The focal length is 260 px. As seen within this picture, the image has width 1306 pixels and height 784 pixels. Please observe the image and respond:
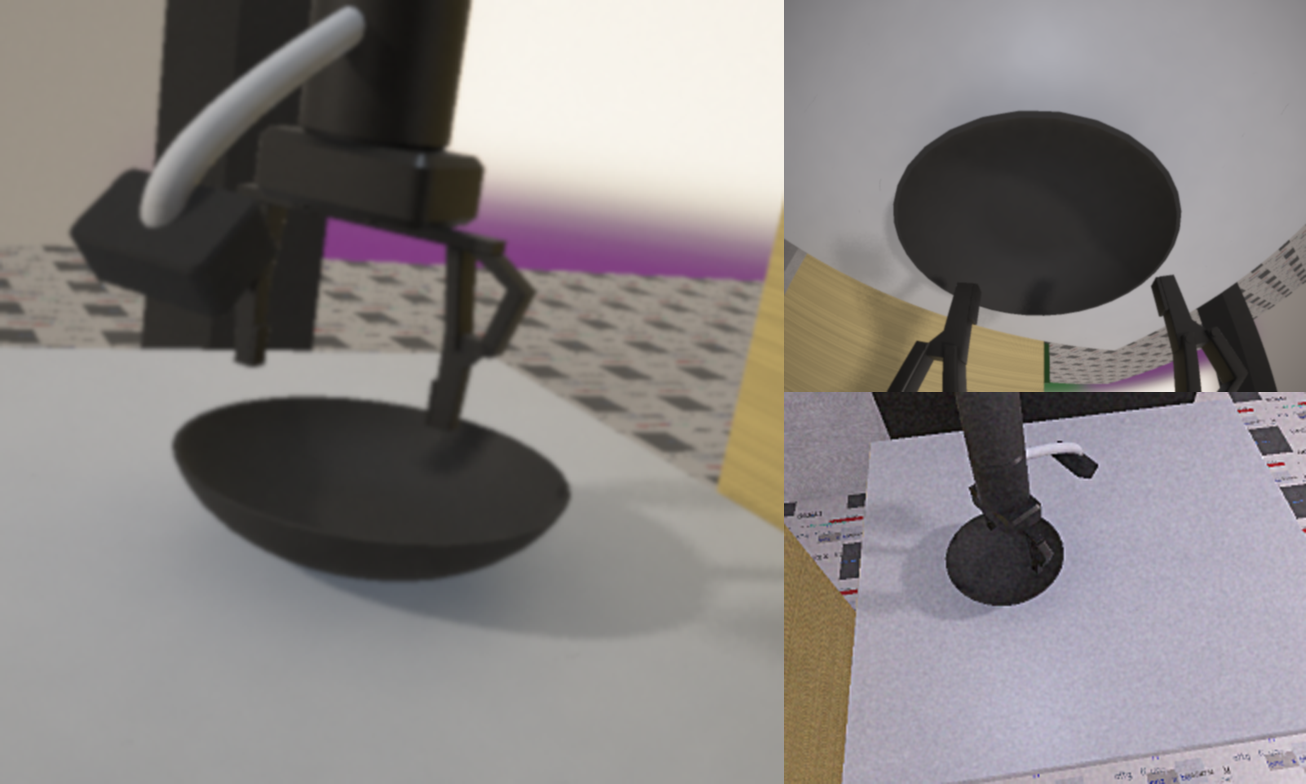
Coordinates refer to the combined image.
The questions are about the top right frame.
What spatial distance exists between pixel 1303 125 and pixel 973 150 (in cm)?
25.6

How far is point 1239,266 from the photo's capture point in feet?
0.82

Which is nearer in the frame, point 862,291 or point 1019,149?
point 1019,149

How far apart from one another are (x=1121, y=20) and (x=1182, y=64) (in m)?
0.04

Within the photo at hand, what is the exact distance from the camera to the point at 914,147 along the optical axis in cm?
15.0

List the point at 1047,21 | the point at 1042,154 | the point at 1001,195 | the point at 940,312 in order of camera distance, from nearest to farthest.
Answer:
the point at 1047,21, the point at 1042,154, the point at 1001,195, the point at 940,312

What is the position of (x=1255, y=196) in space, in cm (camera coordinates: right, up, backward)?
(19.1, 0.0, -17.9)

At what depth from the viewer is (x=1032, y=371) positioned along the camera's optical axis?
0.56 meters

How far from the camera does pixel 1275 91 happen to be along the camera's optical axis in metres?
0.12

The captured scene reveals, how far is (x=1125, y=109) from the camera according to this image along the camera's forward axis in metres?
0.14

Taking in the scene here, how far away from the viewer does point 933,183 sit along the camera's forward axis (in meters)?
0.14

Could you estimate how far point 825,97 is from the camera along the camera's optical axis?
121 mm

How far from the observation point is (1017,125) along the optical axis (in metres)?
0.12

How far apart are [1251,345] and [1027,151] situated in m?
1.88

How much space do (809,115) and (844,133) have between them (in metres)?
0.04

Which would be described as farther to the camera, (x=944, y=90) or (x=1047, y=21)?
(x=944, y=90)

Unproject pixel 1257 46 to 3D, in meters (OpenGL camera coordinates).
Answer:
(0.132, 0.093, -0.102)
